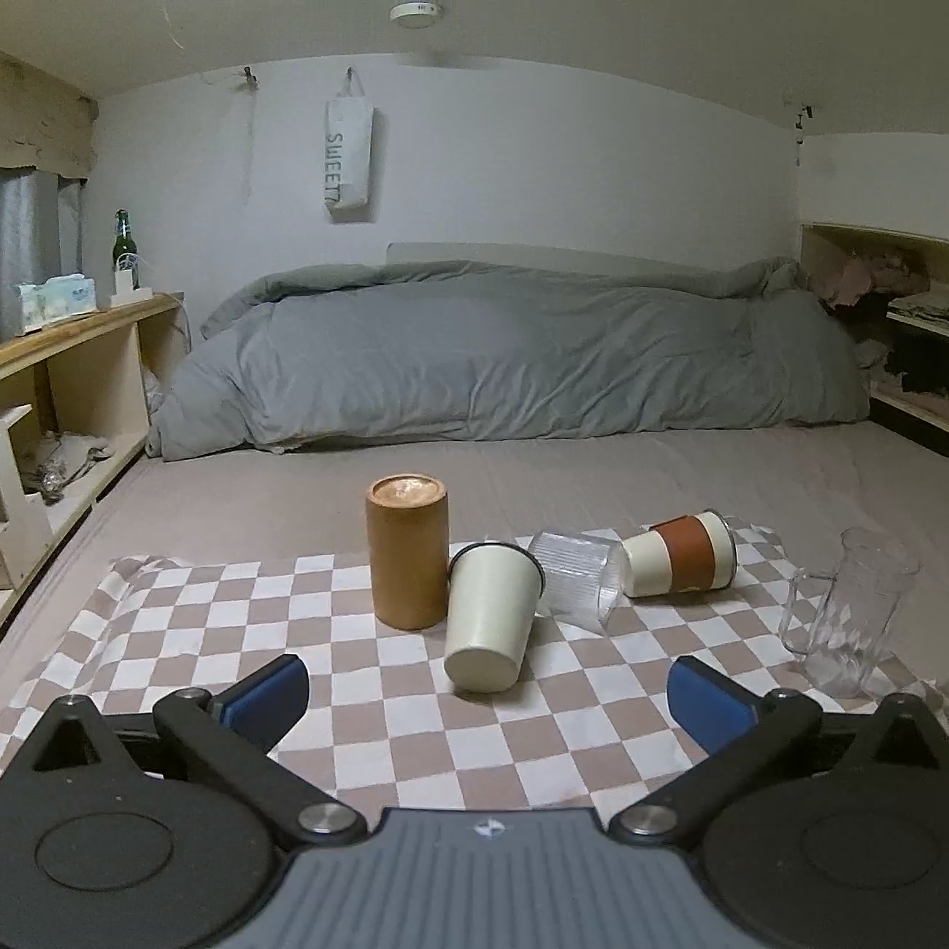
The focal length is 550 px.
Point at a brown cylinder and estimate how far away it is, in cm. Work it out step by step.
Position in the image: (407, 552)
Opposite edges: (404, 475), (415, 630)
Apparent span = sqrt((415 - 404)**2 + (630 - 475)**2) = 155 px
Actual span ~ 13.4 cm
Depth = focal length * actual span / apparent span = 550 * 13.4 / 155 = 47.5 cm
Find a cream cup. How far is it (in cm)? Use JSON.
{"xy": [490, 617], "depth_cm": 39.7}
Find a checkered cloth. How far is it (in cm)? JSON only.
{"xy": [358, 701], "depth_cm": 38.7}
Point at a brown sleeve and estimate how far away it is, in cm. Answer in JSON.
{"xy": [679, 555], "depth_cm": 48.3}
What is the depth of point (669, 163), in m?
1.290
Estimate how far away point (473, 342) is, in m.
1.130
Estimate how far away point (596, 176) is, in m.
1.280
